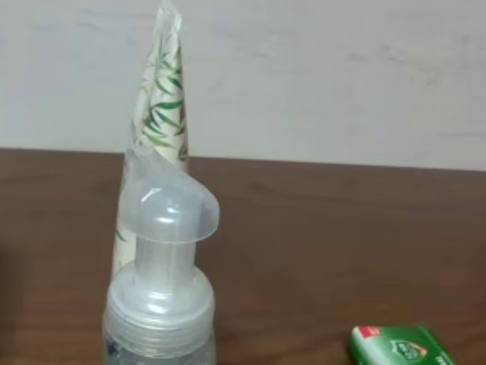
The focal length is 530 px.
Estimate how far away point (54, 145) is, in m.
0.604
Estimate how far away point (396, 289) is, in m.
0.431
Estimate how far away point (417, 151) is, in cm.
63.9
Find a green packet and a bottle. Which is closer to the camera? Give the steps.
Green packet: pixel (402, 360), depth ≈ 31.7 cm
Bottle: pixel (157, 322), depth ≈ 18.4 cm
Depths: 18.4 < 31.7
Closer to the camera: bottle
